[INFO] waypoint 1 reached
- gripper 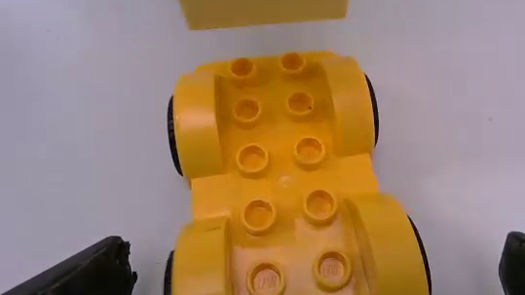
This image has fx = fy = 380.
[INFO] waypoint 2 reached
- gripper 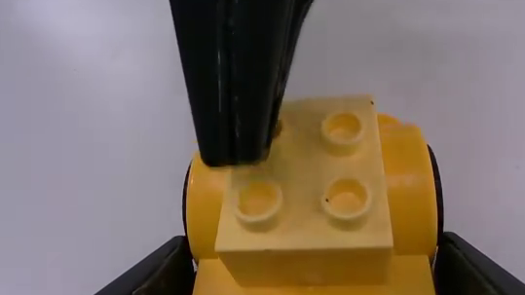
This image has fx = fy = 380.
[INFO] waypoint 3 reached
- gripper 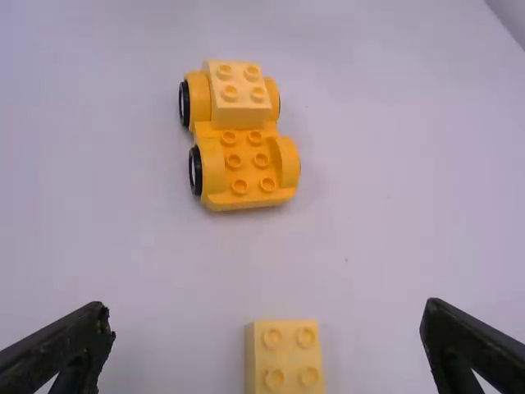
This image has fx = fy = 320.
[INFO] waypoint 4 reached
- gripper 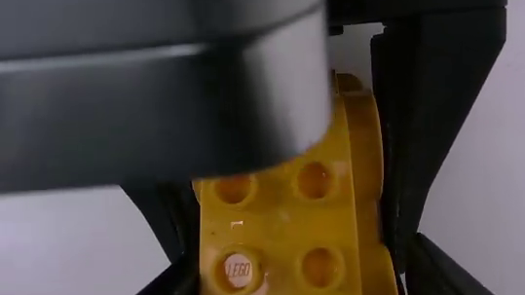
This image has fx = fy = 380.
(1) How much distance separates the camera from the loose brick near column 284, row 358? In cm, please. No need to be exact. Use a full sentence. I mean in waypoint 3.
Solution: The loose brick near column 284, row 358 appears at a camera distance of 14 cm.
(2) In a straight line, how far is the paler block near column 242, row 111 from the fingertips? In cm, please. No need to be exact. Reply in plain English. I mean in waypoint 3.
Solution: Distance from the fingertips to the paler block near column 242, row 111: 12 cm.
